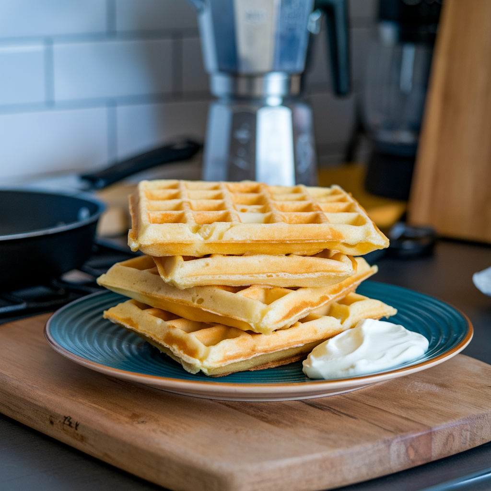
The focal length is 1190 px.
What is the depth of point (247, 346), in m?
0.928
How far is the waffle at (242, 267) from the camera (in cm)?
91.3
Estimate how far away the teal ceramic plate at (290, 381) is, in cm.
93.0
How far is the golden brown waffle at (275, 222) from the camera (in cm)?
94.6
